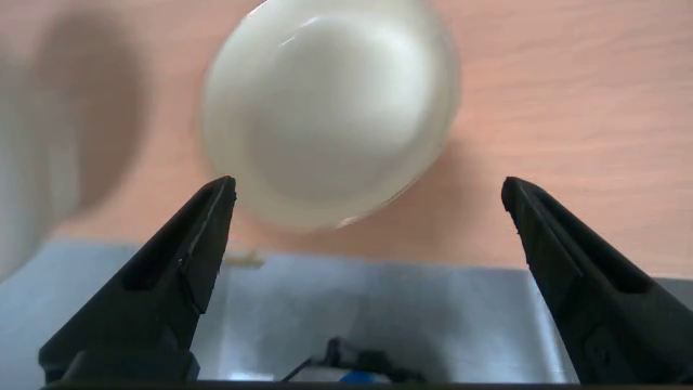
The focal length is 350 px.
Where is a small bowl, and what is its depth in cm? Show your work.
Position in the image: (329, 114)
Opposite edges: (200, 116), (453, 116)
Size in pixels = 453 - 200 = 253 px
Physical size: about 17.2 cm
Depth = focal length * physical size / size in pixels = 350 * 17.2 / 253 = 23.8 cm
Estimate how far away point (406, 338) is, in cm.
93.8
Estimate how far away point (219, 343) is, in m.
1.048
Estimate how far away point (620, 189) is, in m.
0.174
